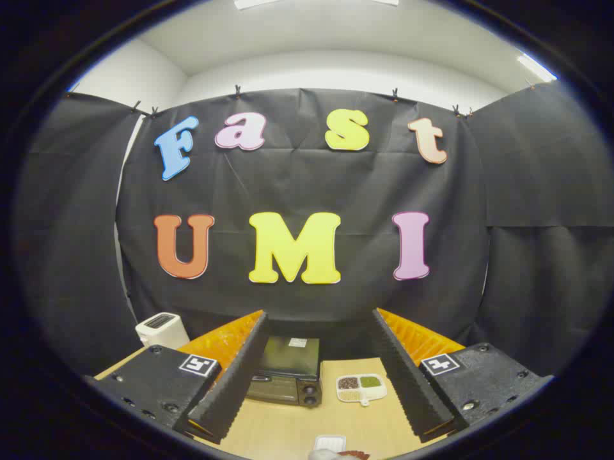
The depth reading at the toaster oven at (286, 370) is 0.385 m.
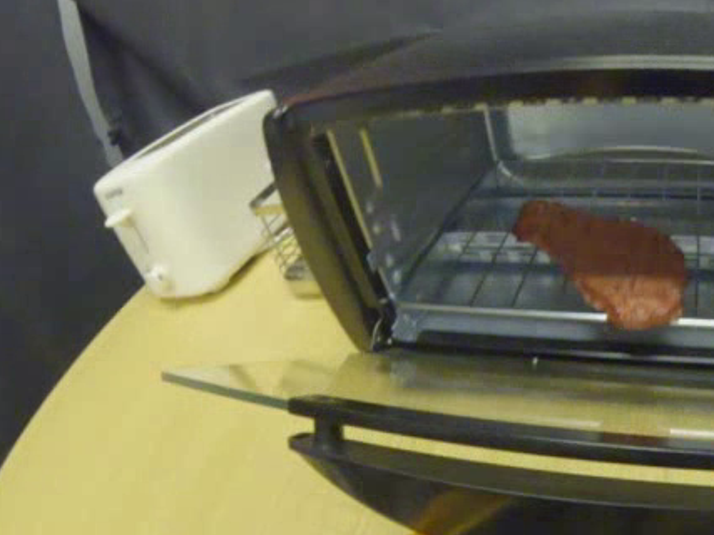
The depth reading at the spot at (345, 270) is 0.297 m.
